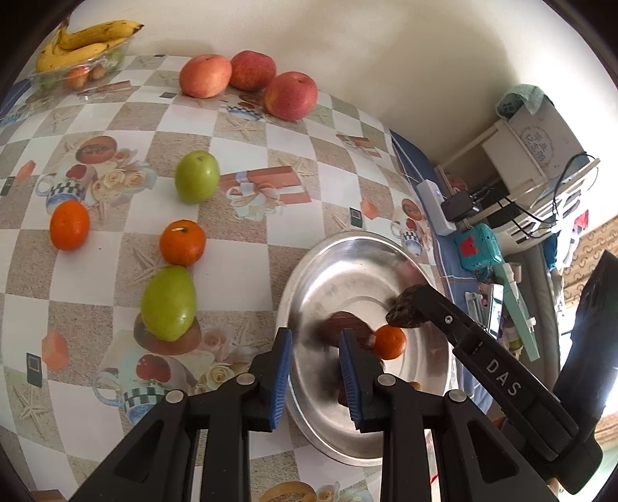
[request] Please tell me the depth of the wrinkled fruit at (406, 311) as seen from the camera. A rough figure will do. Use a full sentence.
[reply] The camera sees the wrinkled fruit at (406, 311) at a depth of 18 centimetres.
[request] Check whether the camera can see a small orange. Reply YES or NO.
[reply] YES.
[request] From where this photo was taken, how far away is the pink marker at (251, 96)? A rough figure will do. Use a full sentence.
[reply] This image doesn't seem to have a pink marker in it.
